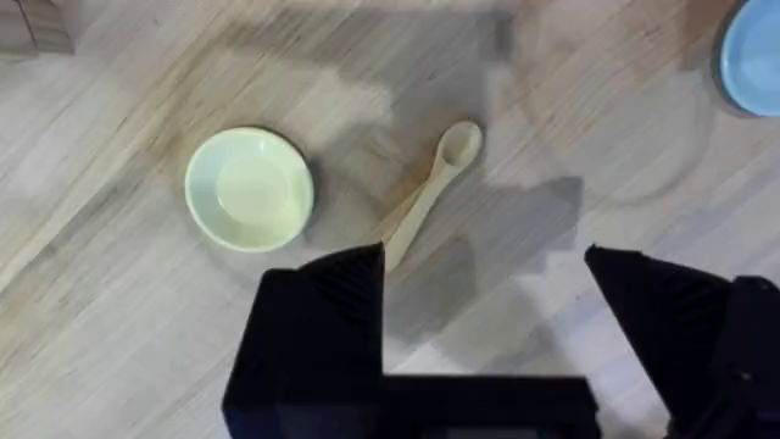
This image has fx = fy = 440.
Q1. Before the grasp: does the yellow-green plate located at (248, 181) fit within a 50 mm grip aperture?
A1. no

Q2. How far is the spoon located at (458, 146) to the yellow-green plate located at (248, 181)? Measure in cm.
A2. 13.7 cm or so.

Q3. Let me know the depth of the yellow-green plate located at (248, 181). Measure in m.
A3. 0.285 m, roughly.

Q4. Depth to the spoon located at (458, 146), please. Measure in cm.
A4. Somewhere near 28.4 cm.

